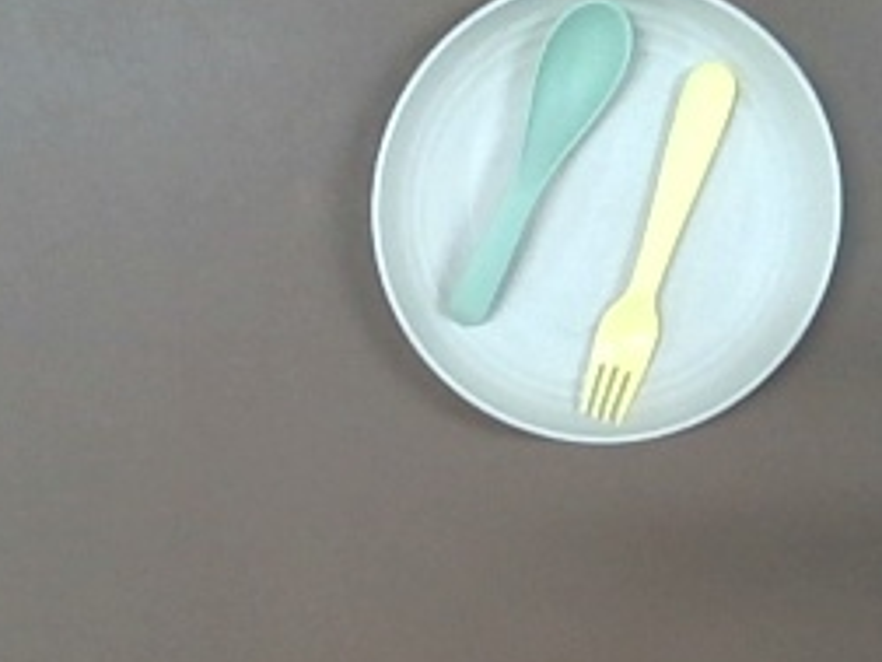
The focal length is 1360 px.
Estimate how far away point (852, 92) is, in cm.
58.9
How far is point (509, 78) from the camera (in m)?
0.587
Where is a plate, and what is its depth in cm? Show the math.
Pixel: (775, 278)
Endpoints: (372, 206), (841, 206)
Span in the image = 841 − 372 = 469 px
Physical span ≈ 20.2 cm
Depth = focal length × physical span ÷ span in the image = 1360 × 20.2 ÷ 469 = 58.6 cm
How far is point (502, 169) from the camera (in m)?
0.595
